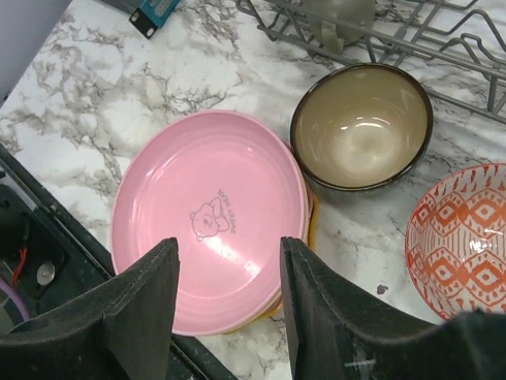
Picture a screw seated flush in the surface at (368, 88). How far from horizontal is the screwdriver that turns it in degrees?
28
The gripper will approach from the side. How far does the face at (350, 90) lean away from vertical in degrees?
28
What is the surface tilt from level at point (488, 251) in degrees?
5
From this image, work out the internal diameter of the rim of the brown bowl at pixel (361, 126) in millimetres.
103
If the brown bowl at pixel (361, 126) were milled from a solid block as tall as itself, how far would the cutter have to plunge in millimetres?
49
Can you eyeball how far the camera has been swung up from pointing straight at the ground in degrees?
30
